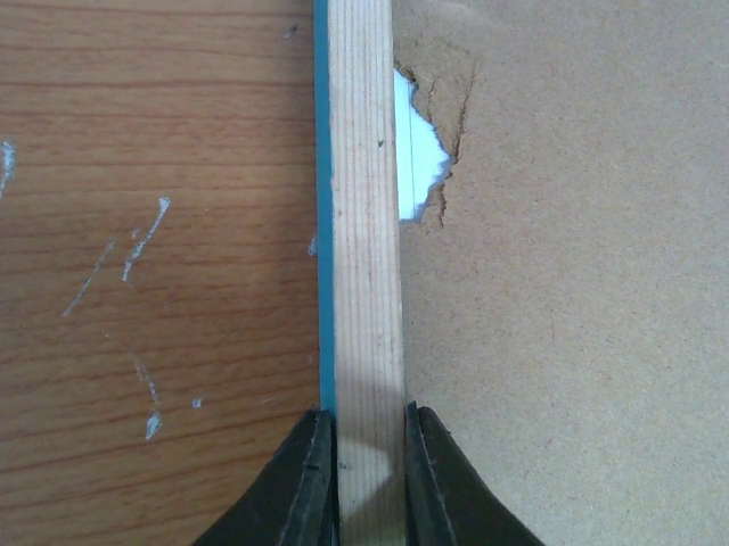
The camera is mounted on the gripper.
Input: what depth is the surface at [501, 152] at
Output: Its depth is about 4.6 in.
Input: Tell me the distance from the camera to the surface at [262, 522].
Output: Roughly 2.1 in from the viewpoint.
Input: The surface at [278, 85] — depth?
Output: Close to 4.3 in.
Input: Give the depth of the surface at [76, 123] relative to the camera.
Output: Estimated at 3.8 in.
